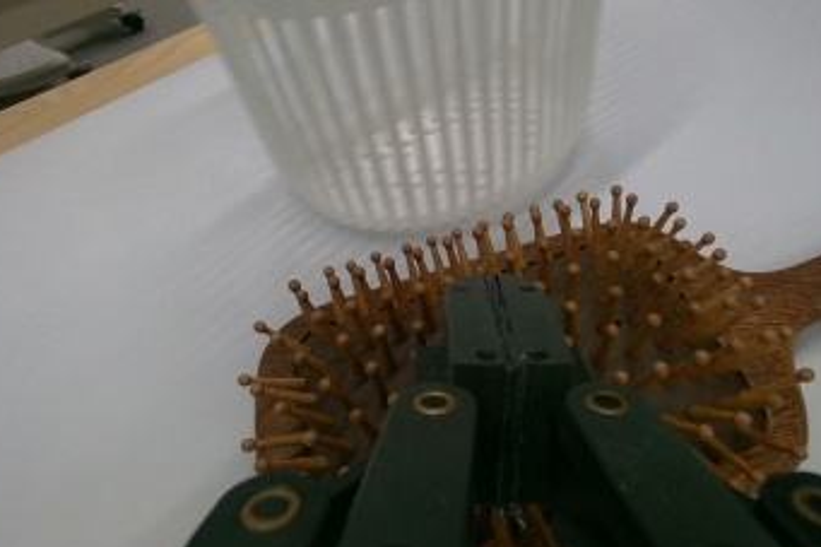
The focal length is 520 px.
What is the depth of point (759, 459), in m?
0.098
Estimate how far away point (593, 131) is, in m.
0.214
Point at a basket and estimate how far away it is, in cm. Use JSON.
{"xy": [408, 107], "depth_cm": 14.0}
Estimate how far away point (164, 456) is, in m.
0.144
